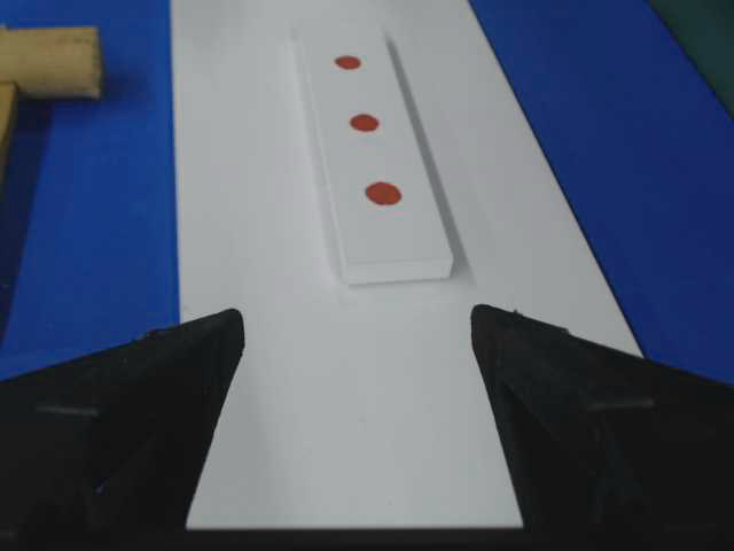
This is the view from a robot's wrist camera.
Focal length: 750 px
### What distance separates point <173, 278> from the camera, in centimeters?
37.7 cm

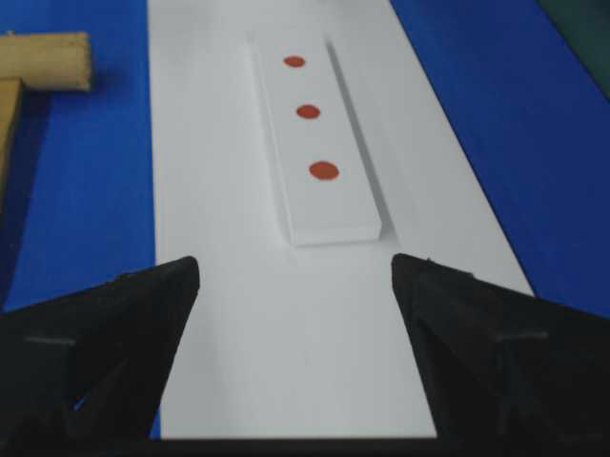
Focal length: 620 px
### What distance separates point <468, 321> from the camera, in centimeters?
10.0 cm

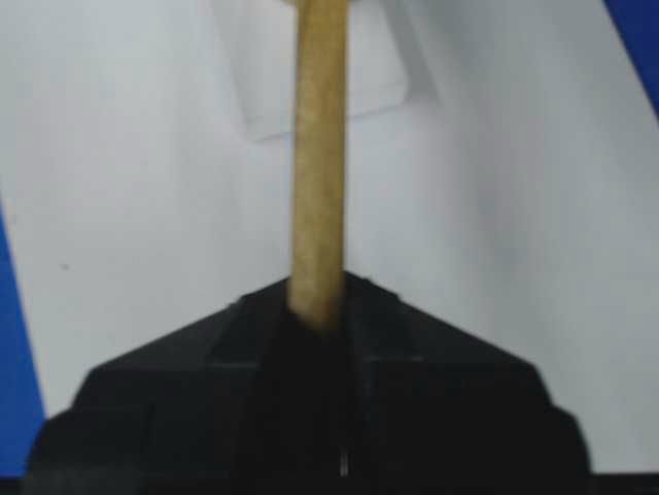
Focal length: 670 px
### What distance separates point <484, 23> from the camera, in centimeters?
23.9 cm

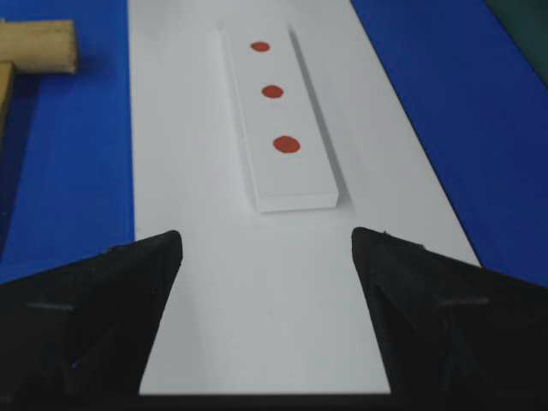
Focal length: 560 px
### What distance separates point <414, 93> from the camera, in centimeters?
47.9 cm

